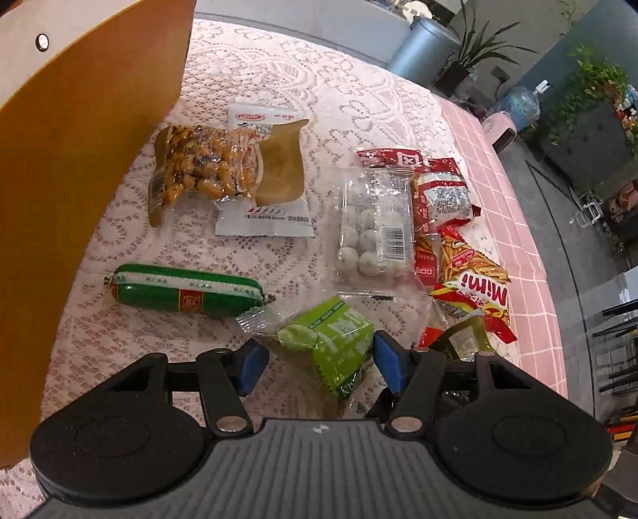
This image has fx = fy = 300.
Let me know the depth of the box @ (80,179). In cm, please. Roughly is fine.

It's roughly 11 cm from the lens.

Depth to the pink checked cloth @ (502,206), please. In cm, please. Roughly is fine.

Roughly 35 cm.

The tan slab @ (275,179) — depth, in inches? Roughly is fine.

7 in.

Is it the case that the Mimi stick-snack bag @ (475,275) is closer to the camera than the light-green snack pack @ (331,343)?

No.

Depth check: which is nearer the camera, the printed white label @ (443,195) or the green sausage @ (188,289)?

The closer one is the green sausage.

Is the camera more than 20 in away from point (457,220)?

No.

